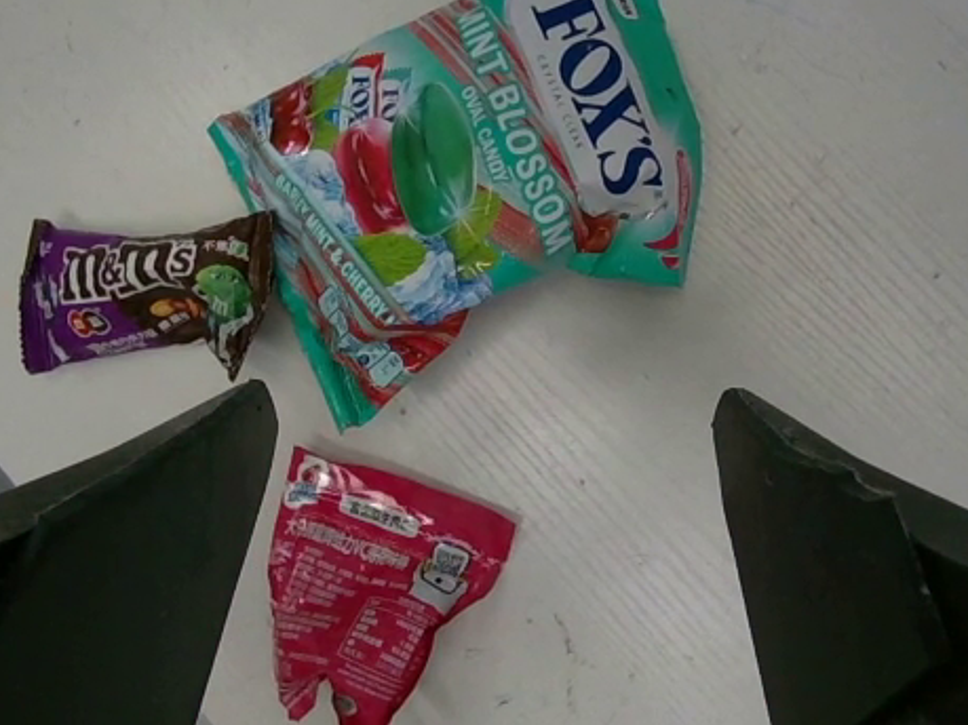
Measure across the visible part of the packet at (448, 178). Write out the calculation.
Actual size ≈ 15.3 cm
Edges: (279, 254), (680, 77)
Apparent size = √((680 - 279)² + (254 - 77)²) = 438 px
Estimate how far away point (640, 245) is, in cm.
25.8
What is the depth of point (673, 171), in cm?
25.8
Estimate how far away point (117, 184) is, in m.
0.340
